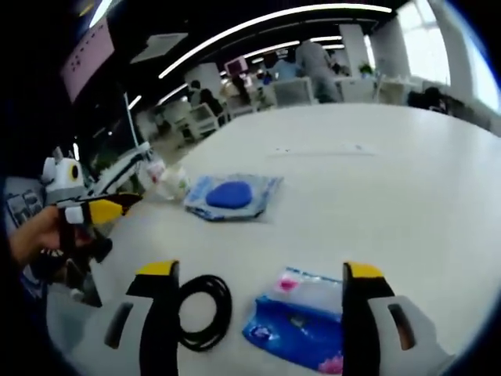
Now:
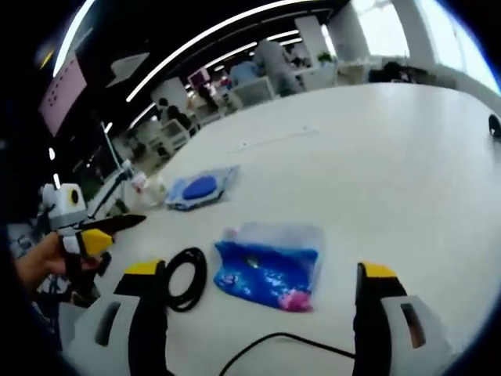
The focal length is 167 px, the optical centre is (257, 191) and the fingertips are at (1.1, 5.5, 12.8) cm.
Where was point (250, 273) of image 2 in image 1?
[291, 332]
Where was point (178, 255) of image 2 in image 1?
[195, 280]
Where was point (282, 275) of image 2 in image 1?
[329, 340]
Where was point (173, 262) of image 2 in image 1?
[188, 285]
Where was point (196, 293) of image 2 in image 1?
[215, 333]
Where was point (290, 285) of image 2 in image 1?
[335, 351]
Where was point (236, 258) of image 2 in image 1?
[279, 314]
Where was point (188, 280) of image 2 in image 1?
[206, 318]
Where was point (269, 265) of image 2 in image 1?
[316, 328]
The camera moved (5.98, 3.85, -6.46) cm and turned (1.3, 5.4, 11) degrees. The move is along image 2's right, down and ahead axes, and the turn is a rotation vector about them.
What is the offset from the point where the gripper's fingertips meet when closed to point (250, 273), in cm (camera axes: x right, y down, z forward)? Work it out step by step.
Same point in image 1: (291, 332)
Lens distortion: too large to triangulate
Depth ≈ 19.0 cm
Right of the camera ≈ -0.9 cm
Down from the camera ≈ 10.3 cm
From the fingertips = (right, down, depth) - fingertips = (-0.9, 10.3, 19.0) - (1.1, 5.5, 12.8) = (-2.0, 4.8, 6.2) cm
Between the fingers? no
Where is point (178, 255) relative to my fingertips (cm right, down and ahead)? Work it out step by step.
Same point in image 1: (195, 280)
Lens distortion: too large to triangulate
Depth ≈ 26.4 cm
Right of the camera ≈ -14.4 cm
Down from the camera ≈ 11.8 cm
From the fingertips = (right, down, depth) - fingertips = (-14.4, 11.8, 26.4) - (1.1, 5.5, 12.8) = (-15.5, 6.3, 13.6) cm
Between the fingers? no
